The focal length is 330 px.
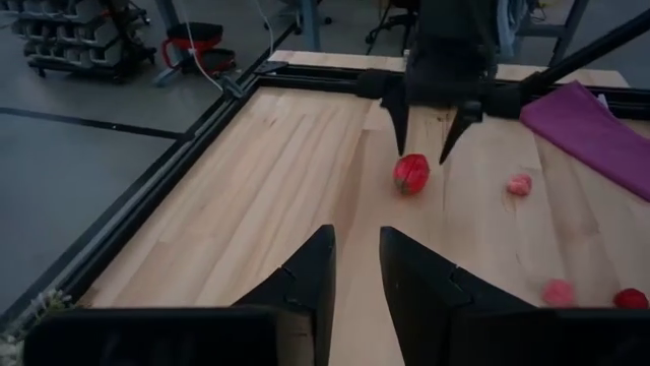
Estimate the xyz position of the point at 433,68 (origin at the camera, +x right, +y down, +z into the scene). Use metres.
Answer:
(0.104, -0.116, 0.322)

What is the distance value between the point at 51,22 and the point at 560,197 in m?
3.804

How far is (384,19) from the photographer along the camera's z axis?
11.084 feet

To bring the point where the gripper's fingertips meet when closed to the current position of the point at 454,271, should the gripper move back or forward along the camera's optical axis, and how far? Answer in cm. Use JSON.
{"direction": "back", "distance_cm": 3.7}

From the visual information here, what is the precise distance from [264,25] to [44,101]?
2.212 m

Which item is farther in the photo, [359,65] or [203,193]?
[359,65]

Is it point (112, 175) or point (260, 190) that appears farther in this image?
point (112, 175)

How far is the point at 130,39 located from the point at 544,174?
352.4cm

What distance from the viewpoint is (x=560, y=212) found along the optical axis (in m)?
0.422

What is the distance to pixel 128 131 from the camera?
239.9 cm

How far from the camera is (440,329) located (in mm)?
63

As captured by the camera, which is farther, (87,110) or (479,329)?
(87,110)

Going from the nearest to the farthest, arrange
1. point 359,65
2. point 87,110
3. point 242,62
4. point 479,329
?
1. point 479,329
2. point 359,65
3. point 87,110
4. point 242,62

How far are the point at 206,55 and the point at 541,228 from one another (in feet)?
11.010

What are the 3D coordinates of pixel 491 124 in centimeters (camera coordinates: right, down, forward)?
(28.7, -10.9, 57.3)

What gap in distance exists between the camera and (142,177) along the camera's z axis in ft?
6.597

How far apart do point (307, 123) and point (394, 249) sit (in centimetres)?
54.6

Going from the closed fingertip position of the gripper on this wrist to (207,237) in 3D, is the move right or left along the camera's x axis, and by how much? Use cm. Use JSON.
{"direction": "left", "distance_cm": 16.6}

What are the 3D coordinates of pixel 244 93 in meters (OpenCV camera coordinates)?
(-0.173, -0.194, 0.682)

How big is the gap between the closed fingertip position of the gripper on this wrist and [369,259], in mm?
289

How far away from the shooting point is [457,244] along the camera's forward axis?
39.6 cm

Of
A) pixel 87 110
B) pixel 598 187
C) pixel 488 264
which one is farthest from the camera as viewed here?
pixel 87 110

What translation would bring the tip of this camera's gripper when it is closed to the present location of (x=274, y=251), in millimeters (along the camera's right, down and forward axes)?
(-75, 60, 294)

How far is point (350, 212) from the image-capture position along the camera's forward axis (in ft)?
1.455

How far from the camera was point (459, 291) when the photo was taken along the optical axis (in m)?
0.064

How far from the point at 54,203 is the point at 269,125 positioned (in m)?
1.971

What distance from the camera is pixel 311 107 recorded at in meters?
0.655
